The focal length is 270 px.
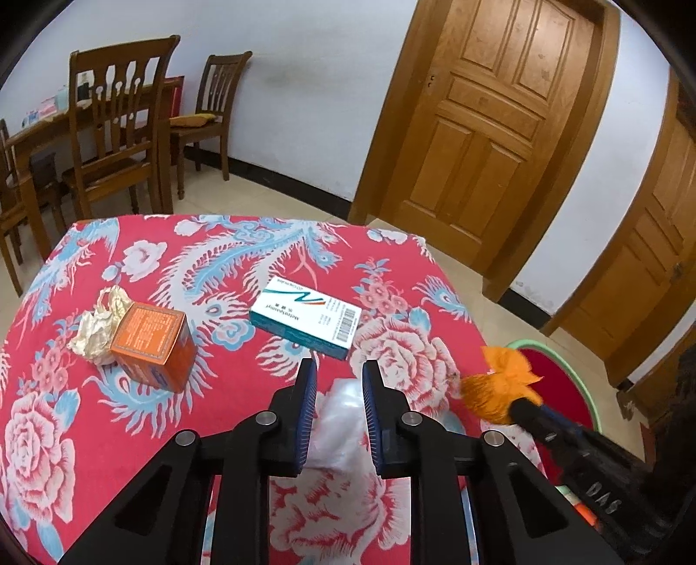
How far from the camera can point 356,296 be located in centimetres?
28.6

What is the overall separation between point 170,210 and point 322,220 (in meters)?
0.86

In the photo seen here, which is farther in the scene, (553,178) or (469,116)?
(469,116)

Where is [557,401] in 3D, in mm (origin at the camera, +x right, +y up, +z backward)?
(379, -183, -333)

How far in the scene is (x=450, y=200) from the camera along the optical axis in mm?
1373

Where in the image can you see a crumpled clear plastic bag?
(337,417)

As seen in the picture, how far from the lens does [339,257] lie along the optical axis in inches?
12.95

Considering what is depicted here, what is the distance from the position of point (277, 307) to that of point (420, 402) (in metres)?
0.15

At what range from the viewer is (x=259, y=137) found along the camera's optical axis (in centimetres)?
144.1

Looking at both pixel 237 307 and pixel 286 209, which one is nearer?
pixel 237 307

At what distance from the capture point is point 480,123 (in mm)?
1041

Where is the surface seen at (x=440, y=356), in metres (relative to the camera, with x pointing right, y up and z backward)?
(0.099, -0.059, -0.255)

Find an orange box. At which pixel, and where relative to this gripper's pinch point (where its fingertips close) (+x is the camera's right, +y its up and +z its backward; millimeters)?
[149, 338], offset (-126, 8, -12)

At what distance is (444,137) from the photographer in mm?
1182

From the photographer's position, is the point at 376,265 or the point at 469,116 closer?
the point at 376,265

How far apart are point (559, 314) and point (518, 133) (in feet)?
3.31

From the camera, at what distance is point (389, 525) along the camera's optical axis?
13.2 cm

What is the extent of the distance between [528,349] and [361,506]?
1.127 feet

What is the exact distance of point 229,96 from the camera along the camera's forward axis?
47.06 inches
